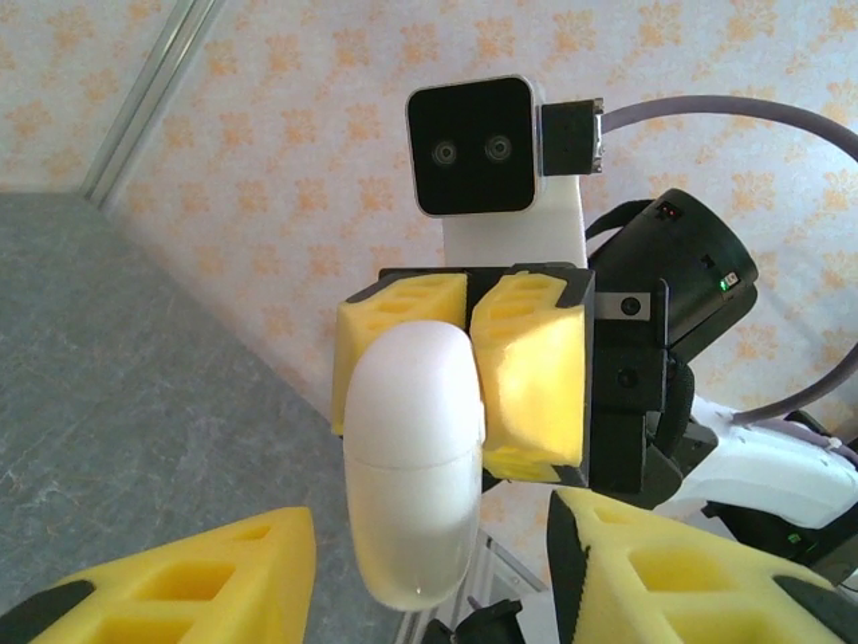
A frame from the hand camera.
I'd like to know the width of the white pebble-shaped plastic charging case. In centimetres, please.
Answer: Maybe 2.2 cm.
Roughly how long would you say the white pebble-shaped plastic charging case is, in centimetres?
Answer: Roughly 4.7 cm.
